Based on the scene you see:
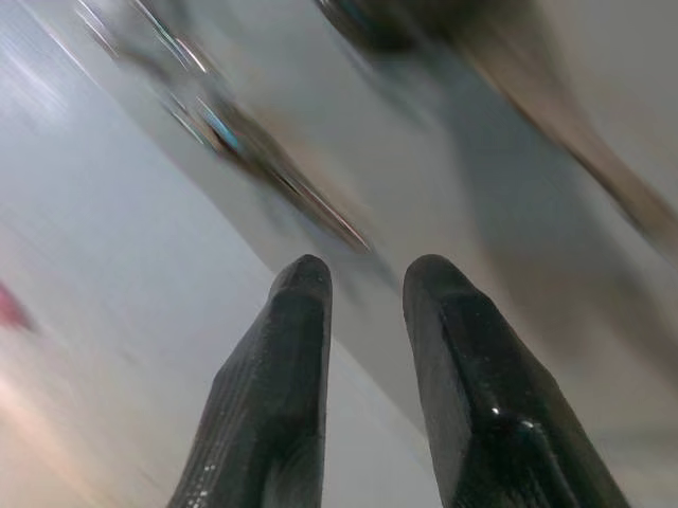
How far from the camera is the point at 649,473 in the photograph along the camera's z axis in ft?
0.351

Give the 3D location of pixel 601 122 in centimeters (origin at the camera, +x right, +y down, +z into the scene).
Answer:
(4.5, -2.2, 7.2)

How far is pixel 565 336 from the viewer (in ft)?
0.333

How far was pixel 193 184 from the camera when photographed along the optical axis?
15.7cm

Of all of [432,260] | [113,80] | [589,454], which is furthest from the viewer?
[113,80]

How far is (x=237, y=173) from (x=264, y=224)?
0.75 inches

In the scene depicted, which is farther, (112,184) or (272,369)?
(112,184)

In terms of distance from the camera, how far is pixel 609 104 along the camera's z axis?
70 millimetres

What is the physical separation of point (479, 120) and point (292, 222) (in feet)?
0.220

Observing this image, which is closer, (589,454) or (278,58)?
(589,454)

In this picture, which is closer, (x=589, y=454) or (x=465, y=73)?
(x=589, y=454)

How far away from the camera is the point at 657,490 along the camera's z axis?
4.26 inches

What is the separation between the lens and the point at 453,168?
0.094 metres

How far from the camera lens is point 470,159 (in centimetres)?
9.1

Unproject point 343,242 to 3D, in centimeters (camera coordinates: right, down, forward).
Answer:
(0.2, -0.2, 12.5)

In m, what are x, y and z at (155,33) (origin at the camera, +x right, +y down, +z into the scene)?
(-0.053, -0.064, 0.124)

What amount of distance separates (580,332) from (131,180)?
17.8 centimetres

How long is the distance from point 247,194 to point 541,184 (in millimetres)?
89

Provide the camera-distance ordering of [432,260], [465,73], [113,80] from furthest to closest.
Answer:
[113,80] > [432,260] > [465,73]

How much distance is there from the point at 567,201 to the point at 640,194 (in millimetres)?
12

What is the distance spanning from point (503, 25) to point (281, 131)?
0.063m

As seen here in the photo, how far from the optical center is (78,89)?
0.172 meters

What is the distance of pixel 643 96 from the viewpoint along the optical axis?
0.067m
